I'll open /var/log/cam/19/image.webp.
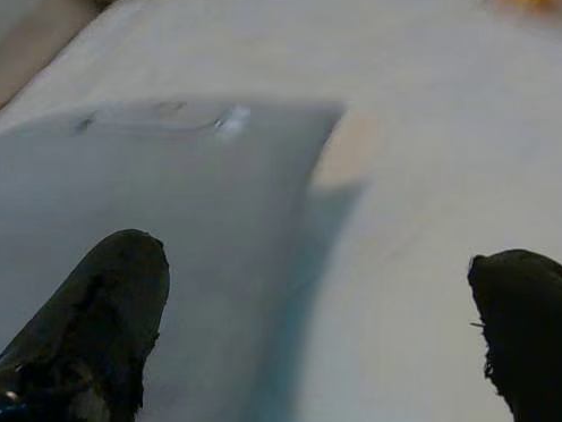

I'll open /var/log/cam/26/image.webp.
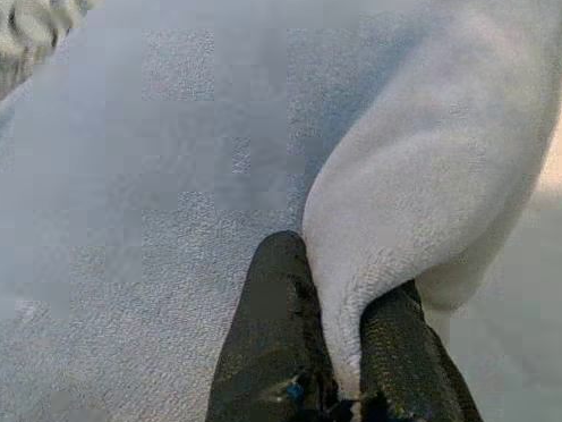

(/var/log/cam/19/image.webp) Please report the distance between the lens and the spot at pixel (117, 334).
2.9 inches
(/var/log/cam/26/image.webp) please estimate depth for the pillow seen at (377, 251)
2.8 inches
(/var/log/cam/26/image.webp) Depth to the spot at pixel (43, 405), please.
3.0 inches
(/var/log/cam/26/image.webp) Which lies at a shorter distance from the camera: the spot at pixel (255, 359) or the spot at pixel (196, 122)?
the spot at pixel (255, 359)
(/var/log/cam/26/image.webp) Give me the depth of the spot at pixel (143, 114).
4.4 inches
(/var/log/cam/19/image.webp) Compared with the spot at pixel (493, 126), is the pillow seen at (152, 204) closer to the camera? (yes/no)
yes
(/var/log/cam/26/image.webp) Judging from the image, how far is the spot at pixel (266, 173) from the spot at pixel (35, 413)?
2.5 inches
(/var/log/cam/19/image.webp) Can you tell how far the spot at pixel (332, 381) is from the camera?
10.1 inches
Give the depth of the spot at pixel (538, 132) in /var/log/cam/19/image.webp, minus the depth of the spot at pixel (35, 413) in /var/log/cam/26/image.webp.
11.9 inches
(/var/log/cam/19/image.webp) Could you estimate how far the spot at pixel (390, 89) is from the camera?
18.9 inches
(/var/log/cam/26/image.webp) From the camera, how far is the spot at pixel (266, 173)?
4.1 inches
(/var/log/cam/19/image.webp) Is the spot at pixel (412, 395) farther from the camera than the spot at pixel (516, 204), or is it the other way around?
the spot at pixel (516, 204)
